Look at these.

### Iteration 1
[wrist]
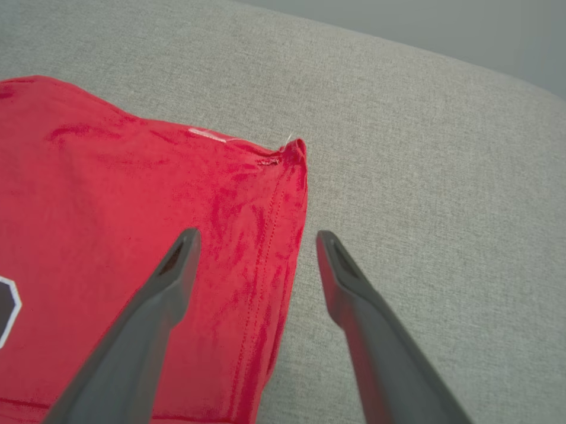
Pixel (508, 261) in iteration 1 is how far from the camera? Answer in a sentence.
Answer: The camera is 20.5 cm from pixel (508, 261) in iteration 1.
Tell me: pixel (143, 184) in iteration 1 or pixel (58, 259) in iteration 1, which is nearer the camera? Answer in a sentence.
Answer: Pixel (58, 259) in iteration 1 is nearer.

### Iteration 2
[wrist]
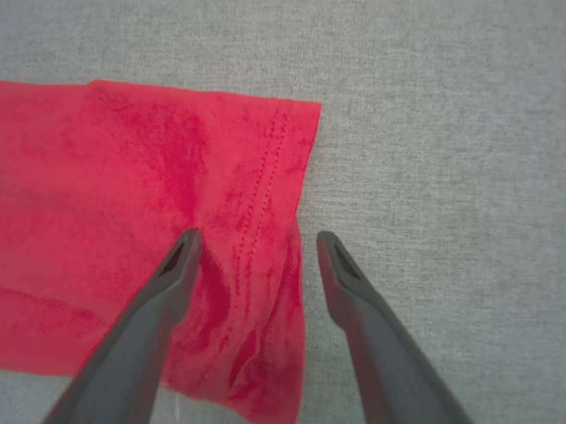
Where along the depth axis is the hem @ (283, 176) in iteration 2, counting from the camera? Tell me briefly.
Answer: Looks like 11.7 cm.

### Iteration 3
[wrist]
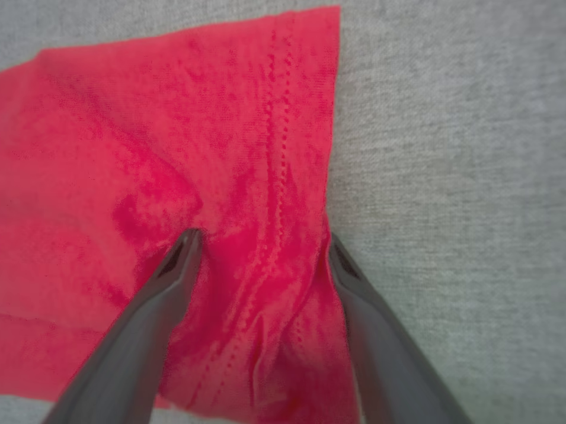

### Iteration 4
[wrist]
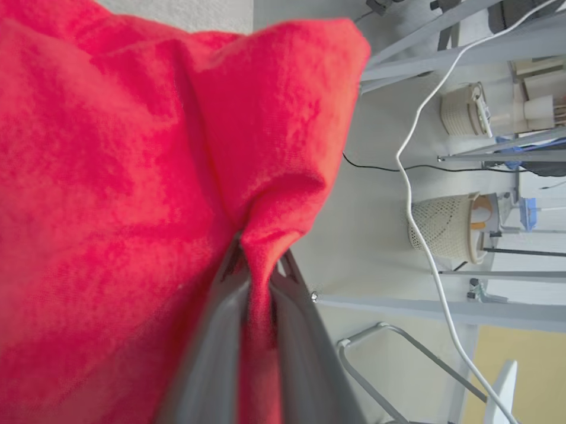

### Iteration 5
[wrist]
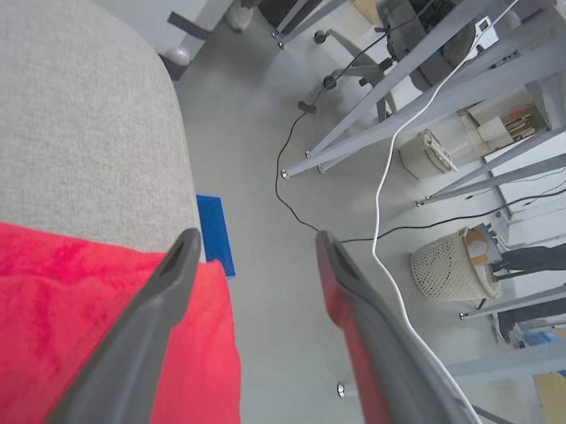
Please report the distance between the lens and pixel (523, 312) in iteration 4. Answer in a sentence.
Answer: I'd say 66.0 cm.

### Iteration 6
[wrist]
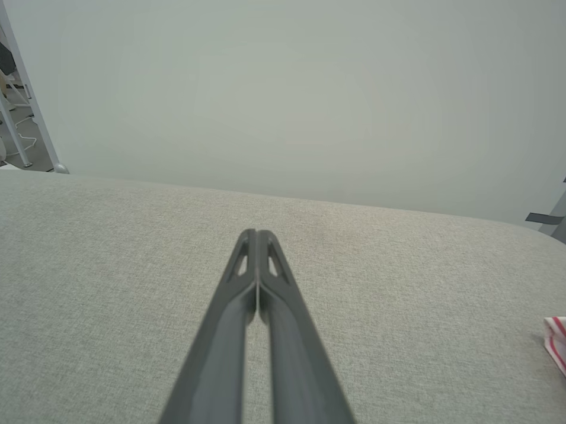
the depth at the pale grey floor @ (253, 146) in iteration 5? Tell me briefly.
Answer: Approximately 101.3 cm.
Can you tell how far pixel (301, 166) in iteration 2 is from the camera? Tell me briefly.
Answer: Estimated at 11.8 cm.
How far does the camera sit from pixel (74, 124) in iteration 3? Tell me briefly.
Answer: Roughly 10.2 cm.
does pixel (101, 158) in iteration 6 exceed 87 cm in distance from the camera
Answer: No.
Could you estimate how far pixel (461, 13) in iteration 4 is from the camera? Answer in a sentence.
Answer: That's 67.8 cm.
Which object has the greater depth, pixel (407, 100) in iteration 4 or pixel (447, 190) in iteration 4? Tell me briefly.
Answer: Looks like pixel (447, 190) in iteration 4.
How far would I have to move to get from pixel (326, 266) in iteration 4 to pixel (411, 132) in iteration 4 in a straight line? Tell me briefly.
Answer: Straight line: 91.1 cm.
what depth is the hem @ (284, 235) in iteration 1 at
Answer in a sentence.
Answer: The camera is 17.0 cm from the hem @ (284, 235) in iteration 1.
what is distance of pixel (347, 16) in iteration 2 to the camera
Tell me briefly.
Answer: Depth: 13.3 cm.
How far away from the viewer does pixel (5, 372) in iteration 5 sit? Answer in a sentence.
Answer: The camera is 11.7 cm from pixel (5, 372) in iteration 5.
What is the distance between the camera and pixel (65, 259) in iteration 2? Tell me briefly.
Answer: Around 11.5 cm.
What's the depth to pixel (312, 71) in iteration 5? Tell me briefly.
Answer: 156.0 cm or so.
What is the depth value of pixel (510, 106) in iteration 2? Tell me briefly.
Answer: Approximately 12.8 cm.
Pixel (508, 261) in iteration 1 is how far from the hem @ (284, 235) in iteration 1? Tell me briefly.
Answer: Around 15.1 cm.
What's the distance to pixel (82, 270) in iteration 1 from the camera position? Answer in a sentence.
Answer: Its depth is about 14.0 cm.
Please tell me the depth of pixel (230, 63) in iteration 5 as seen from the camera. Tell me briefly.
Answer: 110.3 cm or so.
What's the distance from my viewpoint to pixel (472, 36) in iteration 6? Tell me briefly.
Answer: Close to 43.3 cm.
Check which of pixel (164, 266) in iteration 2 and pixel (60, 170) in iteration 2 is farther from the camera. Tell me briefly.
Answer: Pixel (60, 170) in iteration 2, I'd say.
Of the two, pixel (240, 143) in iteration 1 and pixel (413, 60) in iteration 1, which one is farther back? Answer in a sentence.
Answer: Pixel (413, 60) in iteration 1 sits farther back.
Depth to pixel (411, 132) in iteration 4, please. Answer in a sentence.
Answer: The camera is 155.3 cm from pixel (411, 132) in iteration 4.
